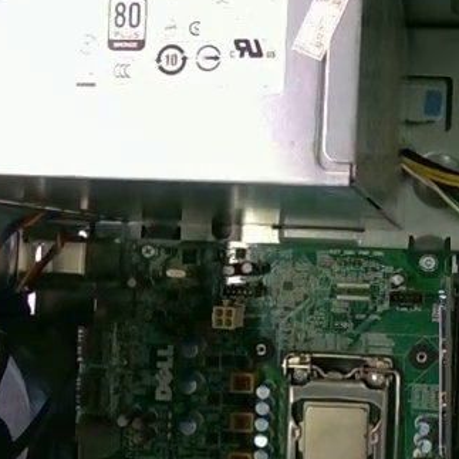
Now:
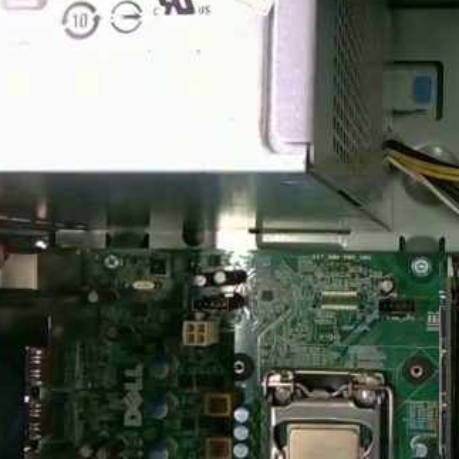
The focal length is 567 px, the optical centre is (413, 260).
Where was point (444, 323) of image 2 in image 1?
[447, 314]
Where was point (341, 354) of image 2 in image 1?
[354, 340]
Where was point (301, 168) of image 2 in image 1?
[346, 183]
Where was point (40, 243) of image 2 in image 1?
[82, 232]
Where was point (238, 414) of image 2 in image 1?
[259, 391]
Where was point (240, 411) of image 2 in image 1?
[262, 389]
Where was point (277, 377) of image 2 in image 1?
[296, 359]
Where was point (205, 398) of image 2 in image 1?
[230, 377]
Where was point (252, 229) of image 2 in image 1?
[275, 225]
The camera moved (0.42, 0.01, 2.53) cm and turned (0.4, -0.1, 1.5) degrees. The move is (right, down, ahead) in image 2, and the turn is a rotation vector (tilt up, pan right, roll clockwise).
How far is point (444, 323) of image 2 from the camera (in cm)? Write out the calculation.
In image 1: (447, 314)
Lens distortion: small
With the camera's turn undone = (447, 314) rotated by (-0.4, 0.1, -1.5) degrees = (449, 317)
Disparity in y = 317 - 323 = -6 px, too small to triangulate
Estimated depth: about 23.1 cm
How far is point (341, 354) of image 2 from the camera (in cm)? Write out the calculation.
In image 1: (354, 340)
Lens distortion: small
With the camera's turn undone = (354, 340) rotated by (-0.4, 0.1, -1.5) degrees = (357, 346)
Disparity in x = 357 - 341 = 16 px
Pixels from centre = 357 - 413 = -56 px
Depth = (focal length * move right - pixels from centre * move ahead) / disparity = (567 * 0.42 - (-56) * 2.53) / 16 = (238.14 - (-141.68)) / 16 = 379.82 / 16 = 23.7 cm
